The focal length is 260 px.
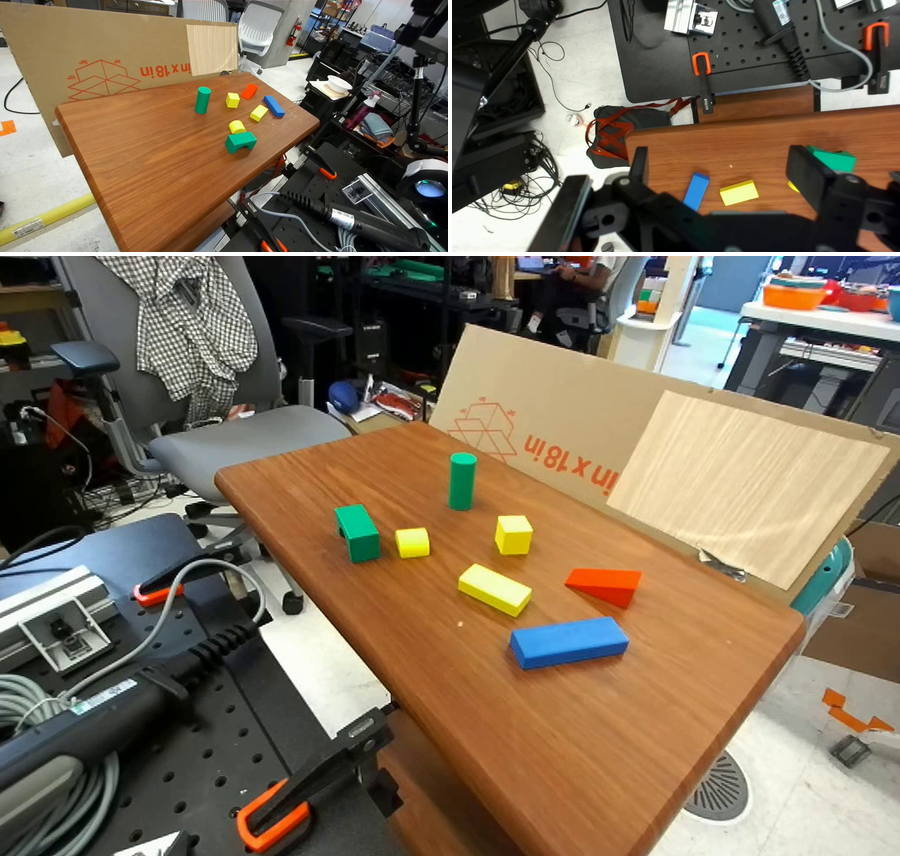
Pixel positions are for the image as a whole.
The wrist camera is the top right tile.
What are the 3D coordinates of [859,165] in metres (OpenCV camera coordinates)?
(0.304, 0.064, 0.428)

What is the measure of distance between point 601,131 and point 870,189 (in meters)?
1.22

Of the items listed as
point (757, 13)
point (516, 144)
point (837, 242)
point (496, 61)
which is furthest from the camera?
point (516, 144)

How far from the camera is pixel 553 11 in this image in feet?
1.29

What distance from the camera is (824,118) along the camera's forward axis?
1.379ft

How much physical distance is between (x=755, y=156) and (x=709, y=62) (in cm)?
18.5

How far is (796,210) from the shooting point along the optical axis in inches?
18.54

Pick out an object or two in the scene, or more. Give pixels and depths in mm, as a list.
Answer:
- blue block (697, 192): 485 mm
- green block (835, 160): 377 mm

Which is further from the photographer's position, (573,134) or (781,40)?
(573,134)

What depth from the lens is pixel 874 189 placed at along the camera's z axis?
120mm

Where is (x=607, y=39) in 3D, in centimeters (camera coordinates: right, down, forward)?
(-33.0, -42.0, 123.3)

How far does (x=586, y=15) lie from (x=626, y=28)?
35.88 inches

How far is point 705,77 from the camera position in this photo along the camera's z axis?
42.3cm

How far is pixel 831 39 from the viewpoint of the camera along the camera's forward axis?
0.37 meters

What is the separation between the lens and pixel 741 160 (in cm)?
46.4

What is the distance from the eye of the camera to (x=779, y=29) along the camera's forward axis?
37.2 cm

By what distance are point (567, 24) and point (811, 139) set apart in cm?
123.3

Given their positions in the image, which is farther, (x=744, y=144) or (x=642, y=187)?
(x=744, y=144)
